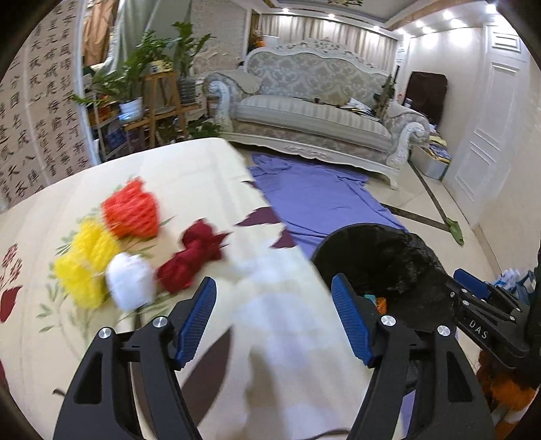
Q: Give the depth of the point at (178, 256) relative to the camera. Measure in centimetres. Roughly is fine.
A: 15 cm
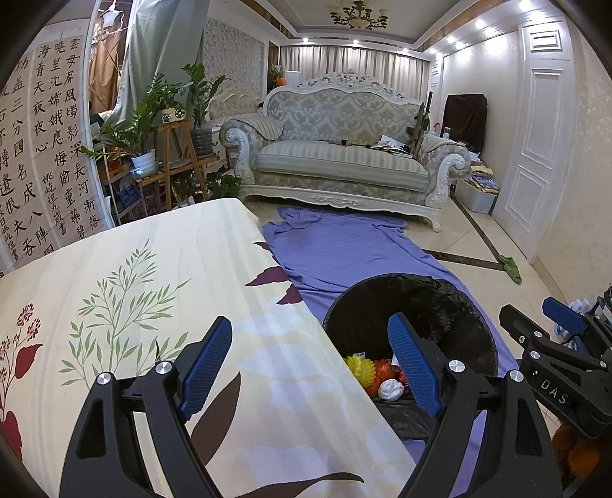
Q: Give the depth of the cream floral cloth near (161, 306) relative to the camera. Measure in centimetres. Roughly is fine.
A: 22 cm
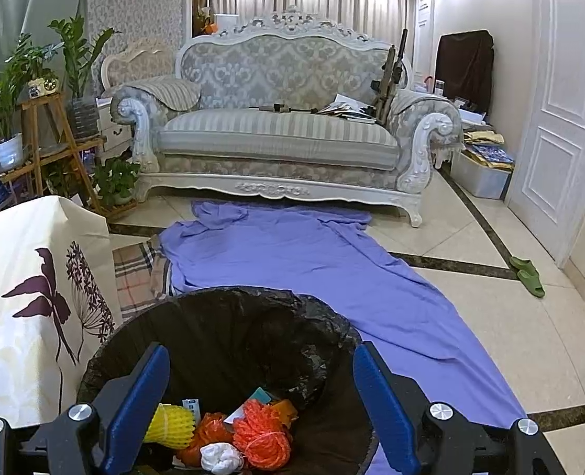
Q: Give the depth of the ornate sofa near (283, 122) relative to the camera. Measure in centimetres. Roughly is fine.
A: 153 cm
